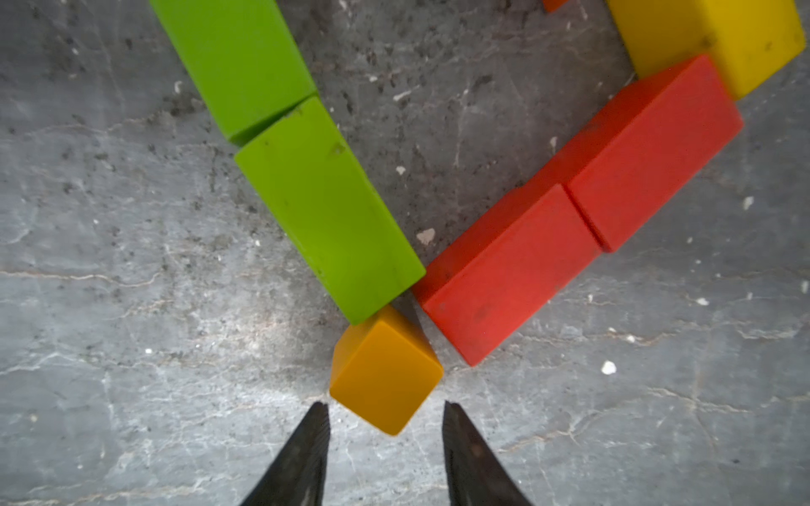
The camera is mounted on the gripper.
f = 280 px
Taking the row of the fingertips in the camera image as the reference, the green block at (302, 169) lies above it.
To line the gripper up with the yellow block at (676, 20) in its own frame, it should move 0.10 meters to the right and 0.11 meters up.
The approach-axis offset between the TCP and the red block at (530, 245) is 0.02 meters.
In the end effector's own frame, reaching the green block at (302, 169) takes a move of 0.03 meters to the left, 0.07 meters up and 0.02 meters forward.
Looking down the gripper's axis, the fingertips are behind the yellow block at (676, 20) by 0.06 meters.
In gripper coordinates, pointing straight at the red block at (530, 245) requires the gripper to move up.
